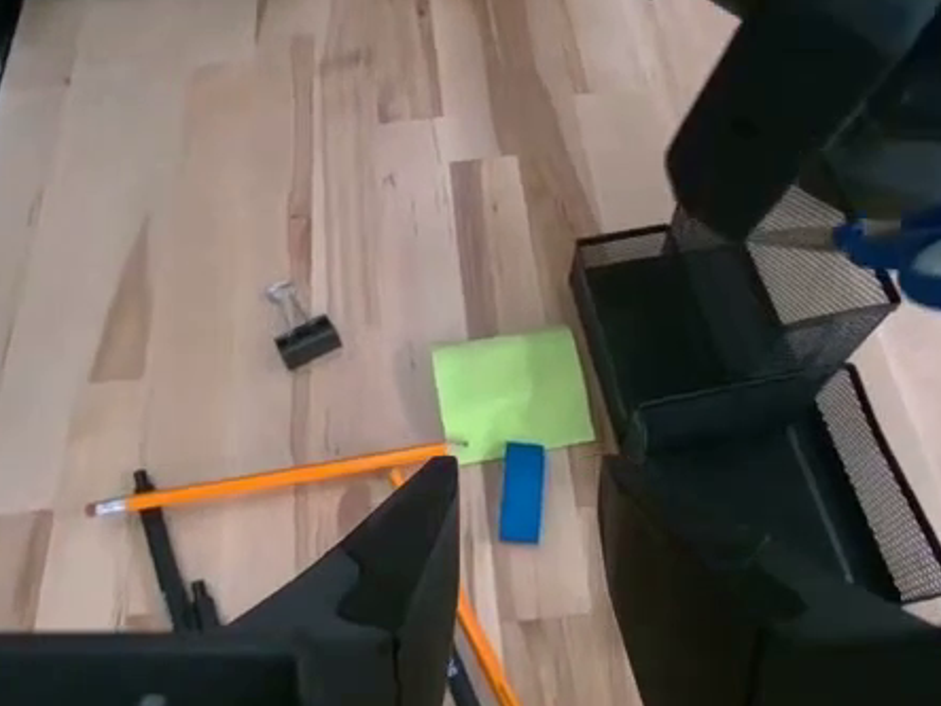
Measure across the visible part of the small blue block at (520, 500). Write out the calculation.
Physical span ≈ 4.9 cm
Edge pixels: (517, 544), (525, 445)
Span in pixels = √((525 - 517)² + (544 - 445)²) = 99 px
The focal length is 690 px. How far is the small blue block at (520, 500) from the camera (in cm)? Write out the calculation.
Distance from the camera = focal length · physical span / span in pixels = 690 · 4.9 / 99 = 34.2 cm
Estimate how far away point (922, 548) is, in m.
0.280
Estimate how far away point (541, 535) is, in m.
0.334
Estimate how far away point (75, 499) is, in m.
0.351
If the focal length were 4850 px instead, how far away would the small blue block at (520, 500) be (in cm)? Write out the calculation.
Distance from the camera = focal length · physical span / span in pixels = 4850 · 4.9 / 99 = 240.1 cm
